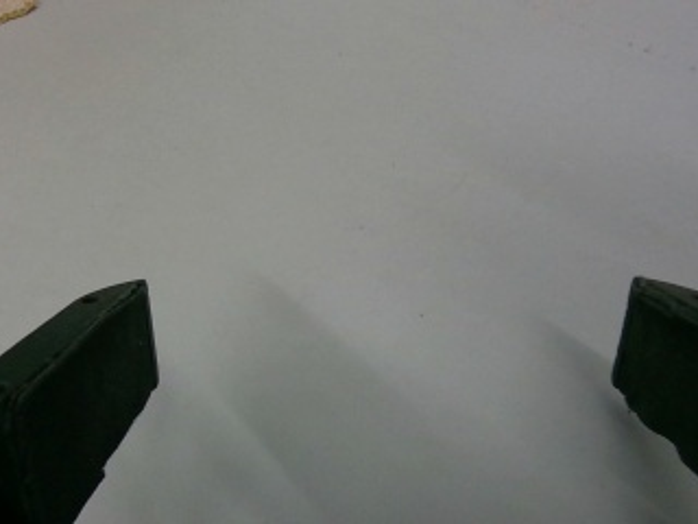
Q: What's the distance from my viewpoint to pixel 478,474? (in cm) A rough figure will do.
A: Roughly 10 cm.
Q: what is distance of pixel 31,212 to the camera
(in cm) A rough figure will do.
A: Roughly 15 cm.
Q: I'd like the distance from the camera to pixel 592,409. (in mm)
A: Roughly 101 mm.
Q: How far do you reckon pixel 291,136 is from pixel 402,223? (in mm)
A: Roughly 51 mm.
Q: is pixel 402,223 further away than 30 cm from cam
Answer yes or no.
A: No.
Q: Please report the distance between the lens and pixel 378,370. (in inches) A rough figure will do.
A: Roughly 4 in.
